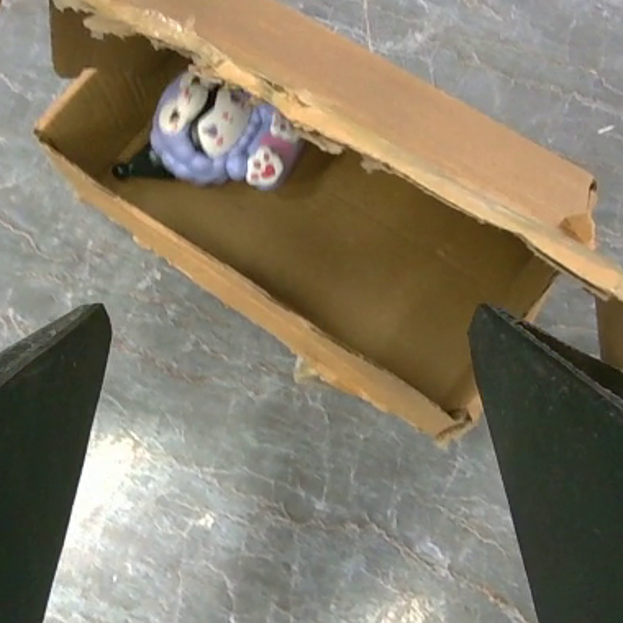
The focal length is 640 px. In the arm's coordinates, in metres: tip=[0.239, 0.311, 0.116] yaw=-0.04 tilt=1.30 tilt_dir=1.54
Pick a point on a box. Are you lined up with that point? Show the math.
Box: at (418, 213)
Where the gripper would land if lowered straight down: (301, 399)
Error right in the picture ≈ 0.049 m
Error up in the picture ≈ 0.073 m
Picture right, in the arm's axes = (cos(yaw), sin(yaw)) = (cos(-0.04), sin(-0.04)) = (0.999, -0.040)
Picture up, in the arm's axes = (-sin(yaw), cos(yaw)) = (0.040, 0.999)
Move = error right * picture right + error up * picture up = 0.049 * (0.999, -0.040) + 0.073 * (0.040, 0.999) = (0.052, 0.071) m
Target = tip + move = (0.239, 0.311) + (0.052, 0.071) = (0.291, 0.382) m
Distance to move = sqrt(0.052^2 + 0.071^2) = 0.088 m
Lined up (within 0.02 m)? 0.088 >= 0.02, so no
